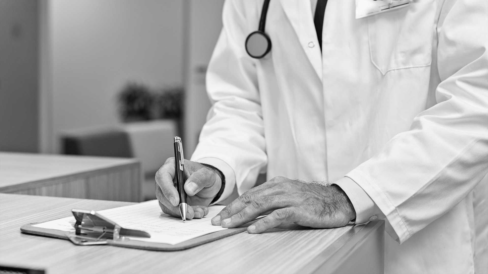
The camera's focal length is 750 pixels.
please estimate depth for the clipboard at (118, 234)
A rough figure will do.

around 1.1 m

please estimate depth for the pen at (180, 176)
A rough figure will do.

around 1.3 m

please estimate depth for the metal clip on clipboard at (98, 229)
A rough figure will do.

around 1.1 m

please estimate depth for pixel (423, 161)
A rough figure will do.

around 1.3 m

please estimate depth for the white paper at (150, 223)
A rough figure will do.

around 1.2 m

please estimate depth for pixel (228, 97)
A rough figure will do.

around 1.7 m

Looking at this photo, what's the depth of pixel (375, 186)? A rough figure will do.

around 1.2 m

